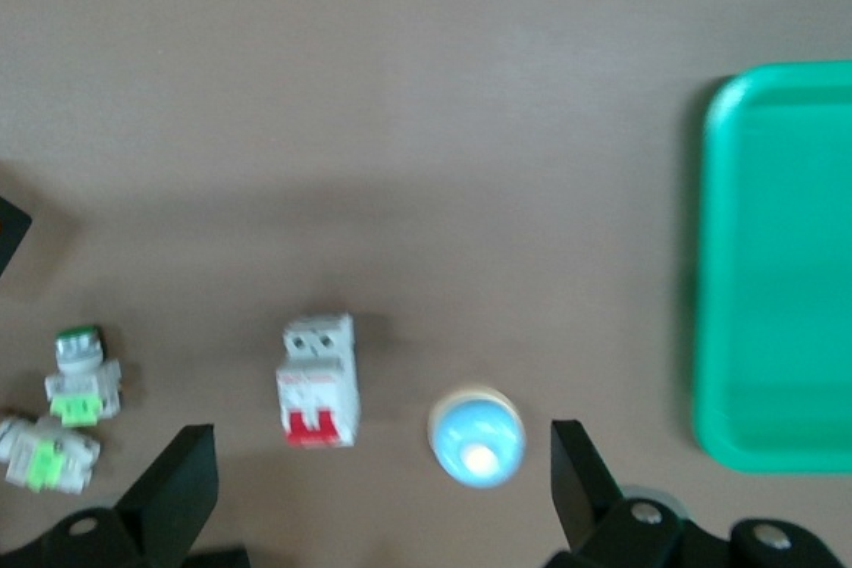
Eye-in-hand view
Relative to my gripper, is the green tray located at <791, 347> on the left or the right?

Right.

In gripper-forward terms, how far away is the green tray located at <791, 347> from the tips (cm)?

Roughly 21.9 cm.

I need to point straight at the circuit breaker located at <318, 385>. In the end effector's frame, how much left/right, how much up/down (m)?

Left 0.049 m / down 0.057 m.

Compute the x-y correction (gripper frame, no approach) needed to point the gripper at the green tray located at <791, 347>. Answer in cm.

Right 26.9 cm / down 5.0 cm.

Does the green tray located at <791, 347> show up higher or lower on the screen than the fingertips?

Higher.

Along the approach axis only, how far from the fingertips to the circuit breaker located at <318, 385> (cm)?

Roughly 17.3 cm.

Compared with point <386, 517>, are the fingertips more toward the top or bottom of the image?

Top.

